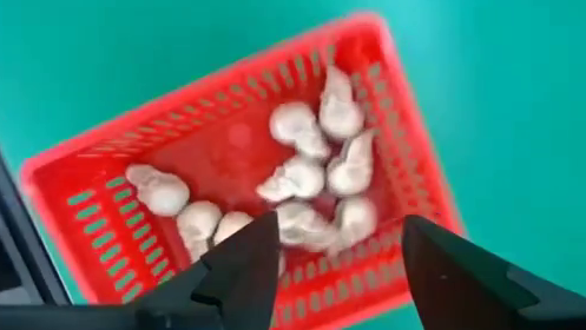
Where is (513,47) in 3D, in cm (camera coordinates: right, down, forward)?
(10.5, -5.6, 17.6)

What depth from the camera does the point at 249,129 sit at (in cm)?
18.4

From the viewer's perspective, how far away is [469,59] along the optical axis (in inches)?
6.99

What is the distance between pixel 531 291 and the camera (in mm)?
60

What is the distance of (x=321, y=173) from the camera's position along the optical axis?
17.3 centimetres

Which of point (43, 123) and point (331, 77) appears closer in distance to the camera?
point (331, 77)

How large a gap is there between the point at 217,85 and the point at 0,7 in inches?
5.30

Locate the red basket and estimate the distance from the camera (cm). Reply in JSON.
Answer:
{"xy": [210, 92], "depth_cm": 13.5}

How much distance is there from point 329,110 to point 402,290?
0.079 meters

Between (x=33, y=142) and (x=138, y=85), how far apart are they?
6.0 centimetres

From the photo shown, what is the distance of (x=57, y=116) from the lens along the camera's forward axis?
0.626 feet

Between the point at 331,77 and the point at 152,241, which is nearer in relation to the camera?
the point at 331,77

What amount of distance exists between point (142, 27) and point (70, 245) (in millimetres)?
105

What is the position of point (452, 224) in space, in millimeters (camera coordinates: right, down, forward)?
(59, 22, 139)

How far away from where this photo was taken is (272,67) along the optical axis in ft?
0.440

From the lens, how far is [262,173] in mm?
187

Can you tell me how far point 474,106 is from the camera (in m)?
0.181

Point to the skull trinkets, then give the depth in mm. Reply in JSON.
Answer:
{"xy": [302, 177], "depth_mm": 169}
